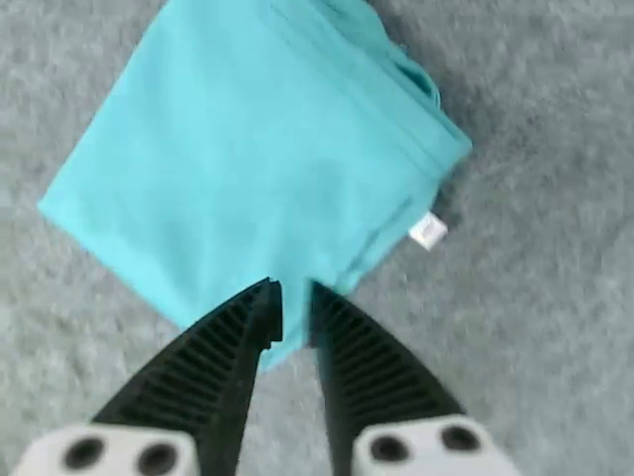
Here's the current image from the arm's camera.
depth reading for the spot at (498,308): 220 millimetres.
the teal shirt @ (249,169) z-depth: 201 millimetres.
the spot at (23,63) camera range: 228 millimetres.
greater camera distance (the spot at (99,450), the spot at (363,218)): The spot at (363,218).
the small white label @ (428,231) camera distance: 206 millimetres.
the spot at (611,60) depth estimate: 195 millimetres.
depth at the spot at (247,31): 186 millimetres.
